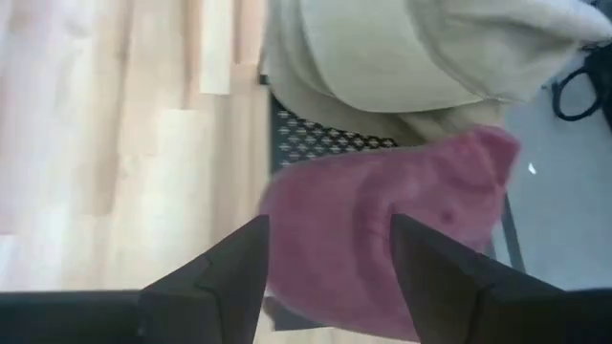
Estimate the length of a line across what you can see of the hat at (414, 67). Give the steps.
True span ≈ 22.6 cm
Endpoints: (267, 67), (560, 67)
Span in the image = 560 − 267 = 293 px
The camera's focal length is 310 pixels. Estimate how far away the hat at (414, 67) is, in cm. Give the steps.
Depth = focal length × true span ÷ span in the image = 310 × 22.6 ÷ 293 = 23.9 cm
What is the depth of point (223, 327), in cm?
6.1
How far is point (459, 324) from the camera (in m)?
0.07
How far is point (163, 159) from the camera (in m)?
0.39
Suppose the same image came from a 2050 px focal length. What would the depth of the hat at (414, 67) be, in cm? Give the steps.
Depth = focal length × true span ÷ span in the image = 2050 × 22.6 ÷ 293 = 158.1 cm
